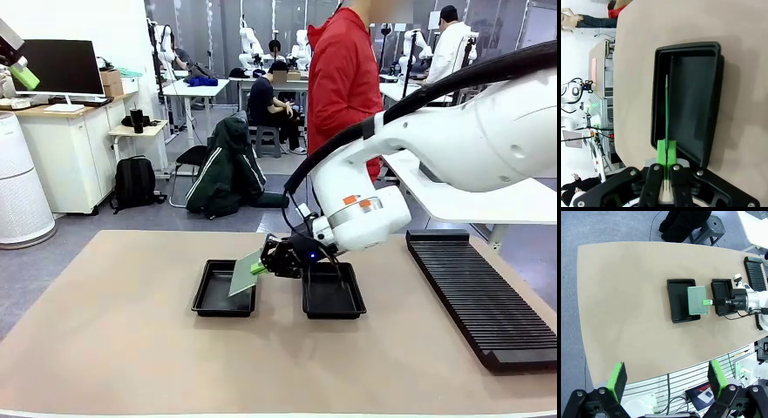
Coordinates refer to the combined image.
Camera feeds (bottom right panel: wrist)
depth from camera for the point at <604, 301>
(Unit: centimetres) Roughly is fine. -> 57 cm
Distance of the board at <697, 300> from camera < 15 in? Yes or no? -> no
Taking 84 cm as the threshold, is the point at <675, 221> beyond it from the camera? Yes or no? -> yes
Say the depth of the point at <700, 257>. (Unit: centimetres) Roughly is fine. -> 76 cm
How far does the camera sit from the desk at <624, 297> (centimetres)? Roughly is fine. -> 60 cm
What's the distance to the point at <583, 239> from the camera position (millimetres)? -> 1332 mm
